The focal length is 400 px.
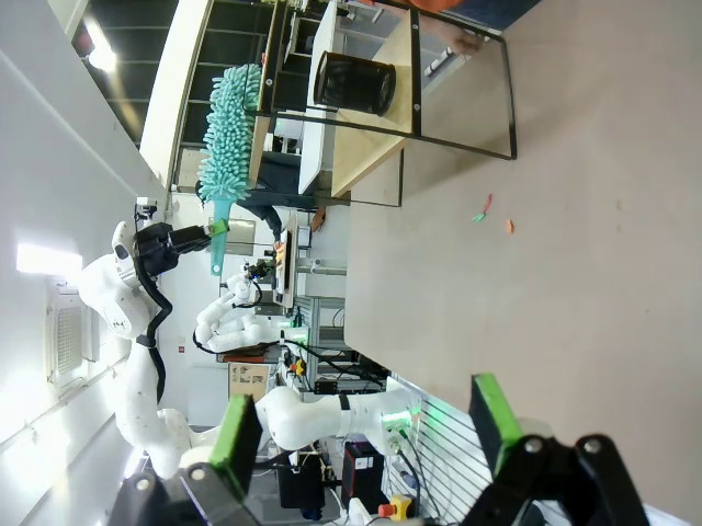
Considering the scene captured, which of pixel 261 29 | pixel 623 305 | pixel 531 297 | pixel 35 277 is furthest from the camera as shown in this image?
pixel 261 29

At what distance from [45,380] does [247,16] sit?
18.368 ft

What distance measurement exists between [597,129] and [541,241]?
154 mm

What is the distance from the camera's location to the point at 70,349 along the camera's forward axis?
256.7cm

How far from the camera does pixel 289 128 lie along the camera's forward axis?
519.9cm

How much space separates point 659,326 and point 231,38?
6.339 meters

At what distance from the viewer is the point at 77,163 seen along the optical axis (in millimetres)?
2473

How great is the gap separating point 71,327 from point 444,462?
304.1 centimetres

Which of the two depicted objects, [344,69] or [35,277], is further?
[35,277]

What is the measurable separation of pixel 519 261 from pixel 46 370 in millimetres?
2973

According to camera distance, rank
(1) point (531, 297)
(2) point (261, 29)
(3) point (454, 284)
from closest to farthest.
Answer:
(1) point (531, 297) → (3) point (454, 284) → (2) point (261, 29)

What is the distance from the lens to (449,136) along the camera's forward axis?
0.675 meters

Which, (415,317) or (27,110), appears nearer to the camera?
(415,317)

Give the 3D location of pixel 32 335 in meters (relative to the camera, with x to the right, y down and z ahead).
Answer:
(-2.096, 0.429, 1.958)

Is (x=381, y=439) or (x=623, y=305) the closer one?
(x=623, y=305)

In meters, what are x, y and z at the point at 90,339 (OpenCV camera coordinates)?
(-2.340, 0.615, 2.961)

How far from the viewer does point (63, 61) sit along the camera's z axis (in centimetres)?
185.3

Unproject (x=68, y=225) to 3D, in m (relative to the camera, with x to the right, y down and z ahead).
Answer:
(-2.182, -0.351, 2.479)

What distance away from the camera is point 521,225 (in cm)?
48.2

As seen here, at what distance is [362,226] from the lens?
3.717ft

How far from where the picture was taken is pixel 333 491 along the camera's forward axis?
3159 mm

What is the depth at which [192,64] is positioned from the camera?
15.806 feet

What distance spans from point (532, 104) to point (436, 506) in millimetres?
905
